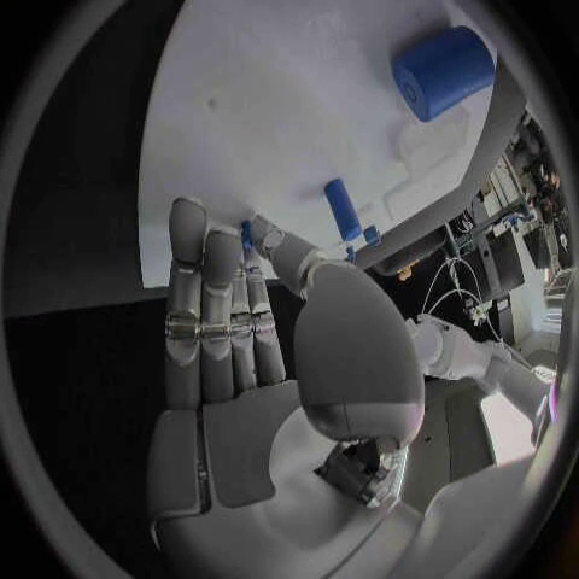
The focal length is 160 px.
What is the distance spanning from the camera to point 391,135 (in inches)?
3.53

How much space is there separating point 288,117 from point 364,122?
2.15 inches

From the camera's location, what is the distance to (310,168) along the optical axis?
105 millimetres

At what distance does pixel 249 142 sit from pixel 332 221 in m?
0.143

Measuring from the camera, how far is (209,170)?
77mm

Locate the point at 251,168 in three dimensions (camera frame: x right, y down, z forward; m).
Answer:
(-0.021, -0.060, 0.090)

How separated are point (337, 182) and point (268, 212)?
62mm

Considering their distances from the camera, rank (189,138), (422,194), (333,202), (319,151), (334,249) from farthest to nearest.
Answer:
1. (334,249)
2. (422,194)
3. (333,202)
4. (319,151)
5. (189,138)

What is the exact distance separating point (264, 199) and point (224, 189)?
3.4 centimetres

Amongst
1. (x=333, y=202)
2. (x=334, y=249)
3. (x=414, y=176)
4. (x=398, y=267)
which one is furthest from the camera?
(x=398, y=267)

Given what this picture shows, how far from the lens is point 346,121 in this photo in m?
0.076

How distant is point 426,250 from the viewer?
3.407ft

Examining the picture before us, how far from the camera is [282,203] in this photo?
13.2 centimetres

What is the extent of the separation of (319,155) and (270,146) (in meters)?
0.036

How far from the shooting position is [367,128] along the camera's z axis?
3.27 inches

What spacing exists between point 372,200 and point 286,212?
115mm

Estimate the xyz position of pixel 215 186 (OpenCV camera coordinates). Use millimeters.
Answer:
(-44, -52, 90)

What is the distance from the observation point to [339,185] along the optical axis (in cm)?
11.6

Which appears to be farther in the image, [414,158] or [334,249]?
[334,249]

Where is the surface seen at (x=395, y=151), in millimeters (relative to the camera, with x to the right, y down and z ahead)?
(99, -98, 105)

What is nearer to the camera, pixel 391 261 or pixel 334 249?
pixel 334 249

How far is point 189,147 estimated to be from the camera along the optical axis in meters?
0.060

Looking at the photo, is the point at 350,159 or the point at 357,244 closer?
the point at 350,159
